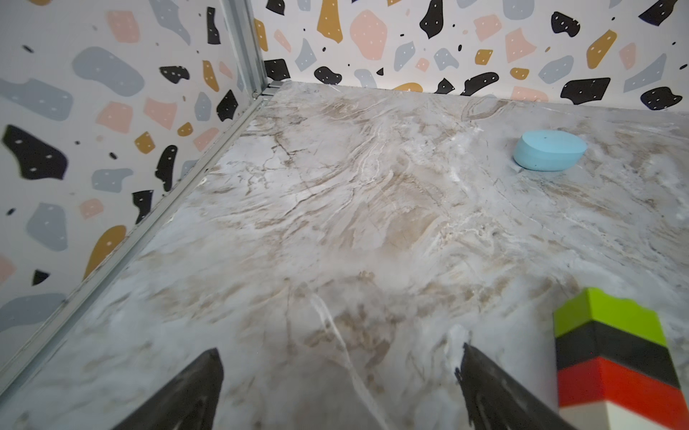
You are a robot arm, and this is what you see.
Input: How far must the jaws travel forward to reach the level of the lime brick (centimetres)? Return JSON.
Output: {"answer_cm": 4.2}
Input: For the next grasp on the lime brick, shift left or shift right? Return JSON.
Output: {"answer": "right"}
